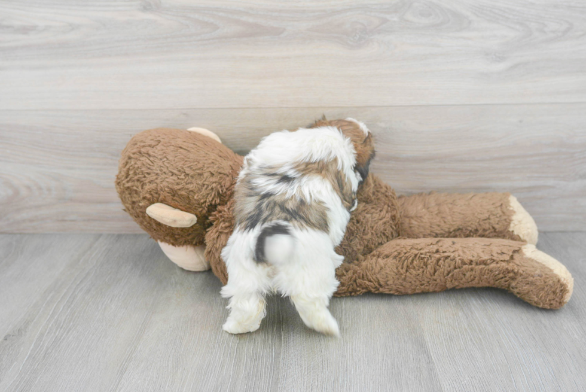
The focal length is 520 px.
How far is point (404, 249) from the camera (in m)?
0.63
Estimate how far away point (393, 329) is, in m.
0.59
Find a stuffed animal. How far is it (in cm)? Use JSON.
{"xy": [374, 231], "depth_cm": 64.6}
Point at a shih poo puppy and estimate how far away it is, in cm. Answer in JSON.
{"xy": [293, 220], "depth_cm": 54.5}
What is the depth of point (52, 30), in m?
0.67
